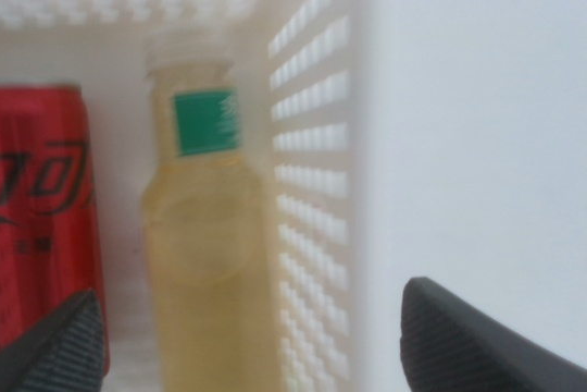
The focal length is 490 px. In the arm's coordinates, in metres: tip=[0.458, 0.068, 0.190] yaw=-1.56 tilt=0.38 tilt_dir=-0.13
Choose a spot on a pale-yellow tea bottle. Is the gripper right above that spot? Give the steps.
Pale-yellow tea bottle: at (207, 240)
Going straight down, the gripper lands at: (241, 264)
Error right in the image ≈ -0.014 m
Error up in the image ≈ 0.011 m
Image right, in the arm's axes = (cos(yaw), sin(yaw)) = (cos(-1.56), sin(-1.56)) = (0.011, -1.000)
Image up, in the arm's axes = (-sin(yaw), cos(yaw)) = (1.000, 0.011)
Move = error right * image right + error up * image up = -0.014 * (0.011, -1.000) + 0.011 * (1.000, 0.011) = (0.011, 0.014) m
New position = tip + move = (0.458, 0.068) + (0.011, 0.014) = (0.469, 0.082) m
Distance to move = sqrt(0.011^2 + 0.014^2) = 0.018 m
Lined up (within 0.02 m)? 0.018 < 0.02, so yes
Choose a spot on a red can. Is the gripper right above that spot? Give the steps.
Red can: at (28, 207)
Going straight down, the gripper lands at: (241, 264)
Error right in the image ≈ -0.086 m
Error up in the image ≈ 0.029 m
Image right, in the arm's axes = (cos(yaw), sin(yaw)) = (cos(-1.56), sin(-1.56)) = (0.011, -1.000)
Image up, in the arm's axes = (-sin(yaw), cos(yaw)) = (1.000, 0.011)
Move = error right * image right + error up * image up = -0.086 * (0.011, -1.000) + 0.029 * (1.000, 0.011) = (0.028, 0.086) m
New position = tip + move = (0.458, 0.068) + (0.028, 0.086) = (0.486, 0.154) m
Distance to move = sqrt(0.028^2 + 0.086^2) = 0.090 m
Lined up (within 0.02 m)? 0.090 >= 0.02, so no
